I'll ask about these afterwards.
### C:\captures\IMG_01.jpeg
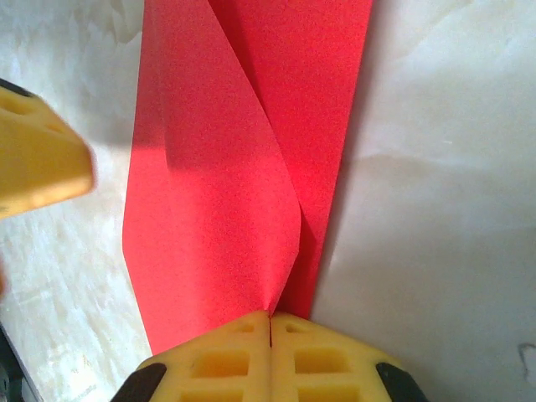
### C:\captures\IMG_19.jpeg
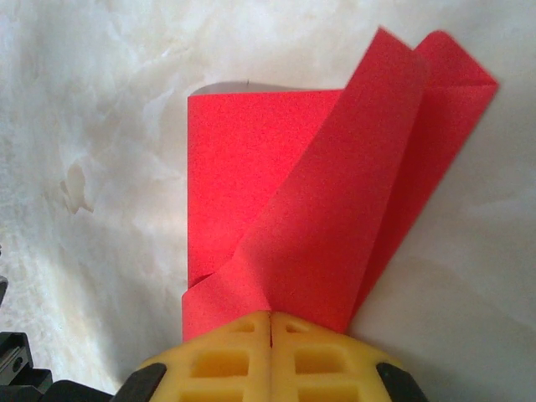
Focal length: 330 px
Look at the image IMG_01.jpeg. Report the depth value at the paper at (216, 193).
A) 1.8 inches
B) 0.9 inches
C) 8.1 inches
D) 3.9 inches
D) 3.9 inches
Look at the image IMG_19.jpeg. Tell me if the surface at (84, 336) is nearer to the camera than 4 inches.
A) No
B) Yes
A) No
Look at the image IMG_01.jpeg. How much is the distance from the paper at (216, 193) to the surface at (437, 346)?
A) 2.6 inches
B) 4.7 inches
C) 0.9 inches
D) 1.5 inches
A) 2.6 inches
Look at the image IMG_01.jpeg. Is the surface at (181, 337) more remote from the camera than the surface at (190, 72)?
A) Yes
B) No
A) Yes
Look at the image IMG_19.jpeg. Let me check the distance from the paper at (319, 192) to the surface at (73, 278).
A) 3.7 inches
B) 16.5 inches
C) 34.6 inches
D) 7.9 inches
D) 7.9 inches
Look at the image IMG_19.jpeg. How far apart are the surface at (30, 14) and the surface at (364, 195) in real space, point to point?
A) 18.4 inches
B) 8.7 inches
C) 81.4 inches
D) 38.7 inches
B) 8.7 inches
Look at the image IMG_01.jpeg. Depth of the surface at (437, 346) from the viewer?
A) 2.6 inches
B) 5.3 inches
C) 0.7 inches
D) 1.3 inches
A) 2.6 inches
